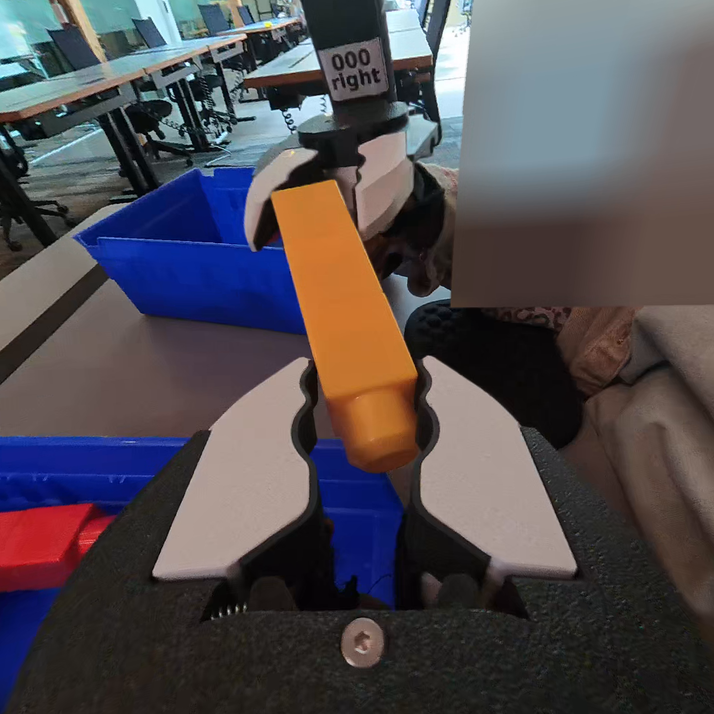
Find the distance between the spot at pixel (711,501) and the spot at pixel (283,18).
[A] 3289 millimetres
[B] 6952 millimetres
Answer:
[B]
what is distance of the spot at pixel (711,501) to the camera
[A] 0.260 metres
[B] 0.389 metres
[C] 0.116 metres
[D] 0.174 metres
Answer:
[D]
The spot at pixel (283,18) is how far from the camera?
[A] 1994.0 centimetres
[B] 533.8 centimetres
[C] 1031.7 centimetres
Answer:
[B]
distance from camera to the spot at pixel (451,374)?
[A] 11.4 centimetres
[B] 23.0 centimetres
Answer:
[A]
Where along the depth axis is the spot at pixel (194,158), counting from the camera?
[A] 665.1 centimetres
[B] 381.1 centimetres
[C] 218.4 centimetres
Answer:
[B]
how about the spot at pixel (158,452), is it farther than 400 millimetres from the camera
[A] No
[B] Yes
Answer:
[A]
